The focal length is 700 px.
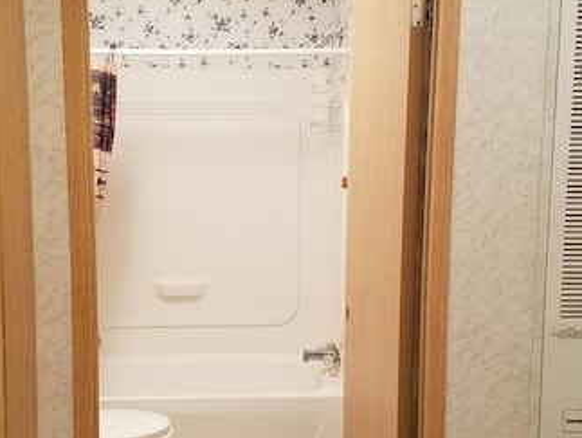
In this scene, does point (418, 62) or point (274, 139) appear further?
point (274, 139)

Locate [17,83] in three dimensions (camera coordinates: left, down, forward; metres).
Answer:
(0.57, -0.28, 1.43)

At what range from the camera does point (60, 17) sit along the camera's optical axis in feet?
4.90

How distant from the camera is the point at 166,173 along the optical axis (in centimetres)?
375

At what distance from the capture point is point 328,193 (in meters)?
3.79

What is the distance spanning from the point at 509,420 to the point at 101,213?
103 inches

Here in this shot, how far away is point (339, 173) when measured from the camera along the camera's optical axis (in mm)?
3698

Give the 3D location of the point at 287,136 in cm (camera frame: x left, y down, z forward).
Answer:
(2, -45, 377)

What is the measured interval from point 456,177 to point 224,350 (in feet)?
8.11

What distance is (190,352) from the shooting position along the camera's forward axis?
12.5 feet

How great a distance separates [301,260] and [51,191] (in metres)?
2.40

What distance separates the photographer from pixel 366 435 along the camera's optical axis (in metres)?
2.10

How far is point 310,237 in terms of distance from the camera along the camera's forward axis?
3823 millimetres

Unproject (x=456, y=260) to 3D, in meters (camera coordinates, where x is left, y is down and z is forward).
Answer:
(-0.38, 0.10, 1.64)

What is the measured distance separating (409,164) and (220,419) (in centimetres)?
197

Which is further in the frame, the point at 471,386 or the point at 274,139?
the point at 274,139

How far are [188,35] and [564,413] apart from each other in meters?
2.87

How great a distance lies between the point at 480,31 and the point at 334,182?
85.8 inches

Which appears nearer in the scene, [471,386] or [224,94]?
[471,386]

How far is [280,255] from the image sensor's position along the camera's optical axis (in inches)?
151

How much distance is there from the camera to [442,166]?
1609 millimetres
